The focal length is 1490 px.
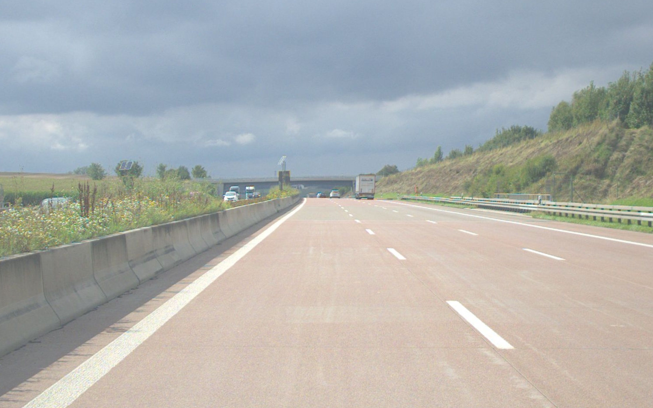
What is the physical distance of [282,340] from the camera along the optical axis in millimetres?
14870

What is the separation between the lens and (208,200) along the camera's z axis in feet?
128

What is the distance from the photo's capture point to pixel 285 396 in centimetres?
1099

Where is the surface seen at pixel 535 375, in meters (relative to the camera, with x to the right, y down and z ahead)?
(1.73, 1.41, 12.35)

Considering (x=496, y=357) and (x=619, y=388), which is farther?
(x=496, y=357)

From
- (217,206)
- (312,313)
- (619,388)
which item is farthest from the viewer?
(217,206)

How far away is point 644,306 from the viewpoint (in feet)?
64.4

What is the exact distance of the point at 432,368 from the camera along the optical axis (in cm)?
1277

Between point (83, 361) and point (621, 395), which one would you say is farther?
point (83, 361)

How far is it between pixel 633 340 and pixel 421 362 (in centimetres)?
321

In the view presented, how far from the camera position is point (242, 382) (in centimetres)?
1168

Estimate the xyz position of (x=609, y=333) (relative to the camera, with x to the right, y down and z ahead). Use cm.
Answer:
(302, 138, 1593)

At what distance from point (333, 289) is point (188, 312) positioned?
4.49 meters

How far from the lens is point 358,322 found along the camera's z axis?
17.1m

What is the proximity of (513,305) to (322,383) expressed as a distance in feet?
27.2

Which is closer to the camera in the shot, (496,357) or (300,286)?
(496,357)

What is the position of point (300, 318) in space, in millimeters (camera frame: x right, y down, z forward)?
(-306, 1335, 17522)

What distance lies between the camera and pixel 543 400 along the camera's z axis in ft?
35.8

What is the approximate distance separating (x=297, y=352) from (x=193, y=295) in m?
7.16

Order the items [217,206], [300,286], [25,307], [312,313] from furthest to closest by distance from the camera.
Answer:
[217,206] → [300,286] → [312,313] → [25,307]

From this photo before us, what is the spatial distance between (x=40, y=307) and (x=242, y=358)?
2.90 meters

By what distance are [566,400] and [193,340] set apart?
4.89 metres

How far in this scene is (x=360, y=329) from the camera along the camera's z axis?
16.1m
